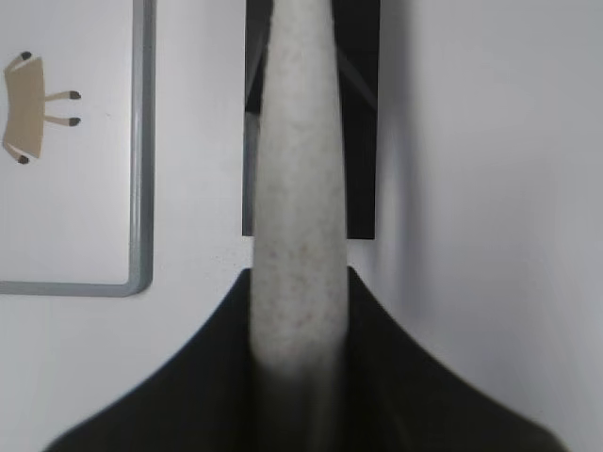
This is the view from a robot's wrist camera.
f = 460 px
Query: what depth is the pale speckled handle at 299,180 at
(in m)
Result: Approximately 0.081 m.
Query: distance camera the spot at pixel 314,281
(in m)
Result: Approximately 0.080 m.
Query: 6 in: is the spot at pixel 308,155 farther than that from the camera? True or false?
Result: False.
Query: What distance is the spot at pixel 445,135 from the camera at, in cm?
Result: Approximately 26.6 cm.
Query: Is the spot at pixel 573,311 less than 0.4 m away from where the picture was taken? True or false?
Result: True.
